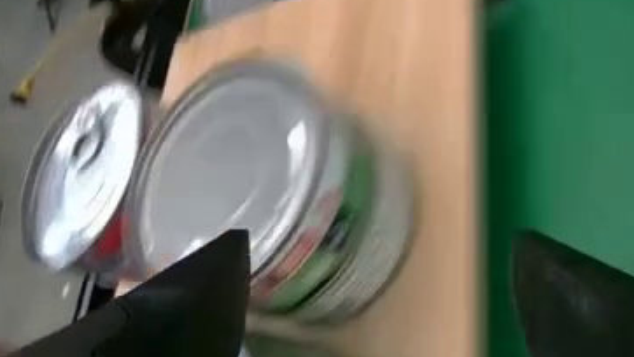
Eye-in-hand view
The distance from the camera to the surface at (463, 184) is 8 inches.
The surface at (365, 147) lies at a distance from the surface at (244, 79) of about 2 inches.
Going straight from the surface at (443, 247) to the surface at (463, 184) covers 1 inch.
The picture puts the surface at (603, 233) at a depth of 8 inches.
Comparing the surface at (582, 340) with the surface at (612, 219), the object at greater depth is the surface at (612, 219).
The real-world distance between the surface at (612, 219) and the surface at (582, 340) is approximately 6 inches.
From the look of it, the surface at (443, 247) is 8 inches from the camera.
